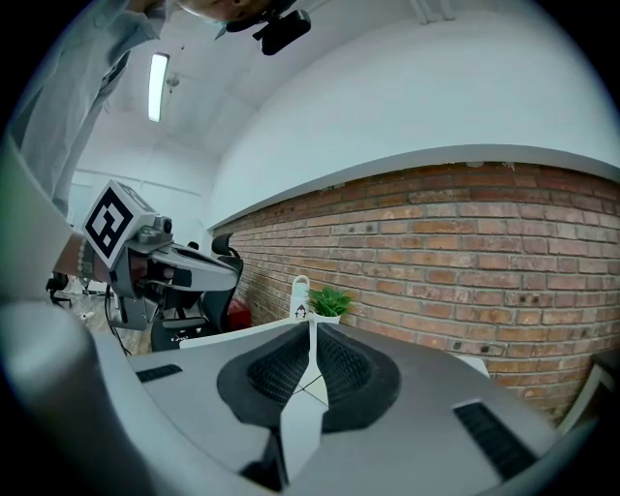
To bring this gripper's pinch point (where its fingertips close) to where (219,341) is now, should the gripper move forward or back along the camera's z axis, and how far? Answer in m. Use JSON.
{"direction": "forward", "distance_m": 0.292}

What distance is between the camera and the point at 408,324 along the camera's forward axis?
456mm

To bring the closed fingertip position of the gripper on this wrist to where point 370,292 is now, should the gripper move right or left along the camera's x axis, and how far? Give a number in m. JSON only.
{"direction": "right", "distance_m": 0.257}

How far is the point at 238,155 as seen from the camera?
169.0 cm

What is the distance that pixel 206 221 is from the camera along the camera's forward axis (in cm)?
251.7

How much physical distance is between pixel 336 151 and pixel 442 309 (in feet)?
2.56

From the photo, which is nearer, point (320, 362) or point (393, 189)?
point (320, 362)

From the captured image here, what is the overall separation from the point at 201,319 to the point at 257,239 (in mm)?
779

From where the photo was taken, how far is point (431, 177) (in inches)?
17.77

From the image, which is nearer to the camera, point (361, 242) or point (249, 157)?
point (361, 242)

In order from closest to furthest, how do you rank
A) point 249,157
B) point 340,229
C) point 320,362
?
1. point 320,362
2. point 340,229
3. point 249,157

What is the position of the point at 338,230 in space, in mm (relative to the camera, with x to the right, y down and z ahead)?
(138, -91, 722)

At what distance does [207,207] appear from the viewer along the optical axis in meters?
2.58

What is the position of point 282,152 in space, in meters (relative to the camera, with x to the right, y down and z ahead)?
(-0.205, -0.681, 0.918)

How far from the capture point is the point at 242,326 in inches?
45.34

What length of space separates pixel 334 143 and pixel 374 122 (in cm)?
20.9

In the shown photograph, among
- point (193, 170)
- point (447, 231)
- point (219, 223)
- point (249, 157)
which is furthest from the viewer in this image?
point (193, 170)

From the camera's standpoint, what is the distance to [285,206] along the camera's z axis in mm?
1048

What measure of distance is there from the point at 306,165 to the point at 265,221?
2.097ft

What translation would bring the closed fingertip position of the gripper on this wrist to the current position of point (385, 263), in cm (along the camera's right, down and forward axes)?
(30.7, 0.7, 44.7)

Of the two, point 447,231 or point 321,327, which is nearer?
point 321,327

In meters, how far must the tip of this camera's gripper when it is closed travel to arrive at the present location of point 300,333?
0.02

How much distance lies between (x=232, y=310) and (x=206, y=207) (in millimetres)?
2461

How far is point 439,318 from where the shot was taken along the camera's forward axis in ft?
1.27

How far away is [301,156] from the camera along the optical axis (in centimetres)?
76.5

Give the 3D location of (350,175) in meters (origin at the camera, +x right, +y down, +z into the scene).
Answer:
(0.177, -0.330, 0.612)

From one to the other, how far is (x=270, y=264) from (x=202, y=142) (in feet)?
10.51
